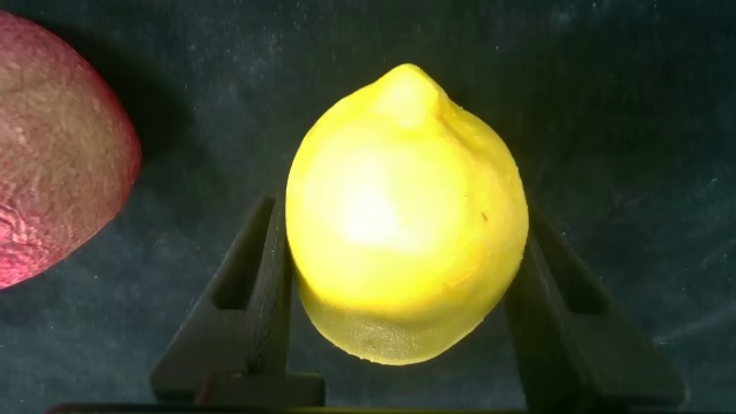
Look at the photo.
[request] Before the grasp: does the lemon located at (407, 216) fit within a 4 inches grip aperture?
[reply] Yes
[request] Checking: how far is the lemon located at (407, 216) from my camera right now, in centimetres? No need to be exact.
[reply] Looks like 8 centimetres.
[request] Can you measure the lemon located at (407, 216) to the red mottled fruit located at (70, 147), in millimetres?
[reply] Around 82 millimetres, point to point.
